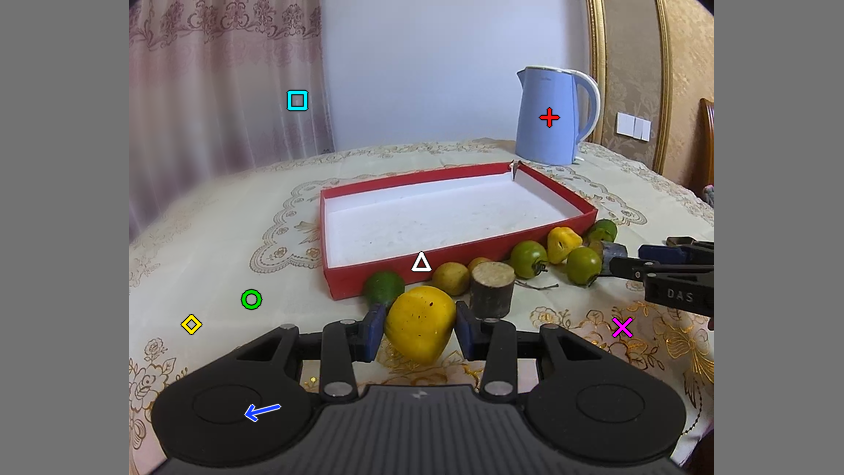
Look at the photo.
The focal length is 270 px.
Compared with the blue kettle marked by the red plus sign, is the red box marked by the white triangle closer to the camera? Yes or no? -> Yes.
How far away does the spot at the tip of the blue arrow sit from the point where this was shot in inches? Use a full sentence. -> The spot at the tip of the blue arrow is at a depth of 1.7 inches.
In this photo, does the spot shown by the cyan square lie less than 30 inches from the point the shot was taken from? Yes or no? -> No.
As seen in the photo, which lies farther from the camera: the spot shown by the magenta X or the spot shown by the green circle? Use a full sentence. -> Checking the spot shown by the magenta X against the spot shown by the green circle, the farther from the camera turns out to be the spot shown by the green circle.
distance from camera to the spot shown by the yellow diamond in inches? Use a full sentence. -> The scene depth at the spot shown by the yellow diamond is 7.4 inches.
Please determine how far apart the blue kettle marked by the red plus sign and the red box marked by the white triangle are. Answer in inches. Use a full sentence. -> A straight line from the blue kettle marked by the red plus sign to the red box marked by the white triangle would be 19.6 inches long.
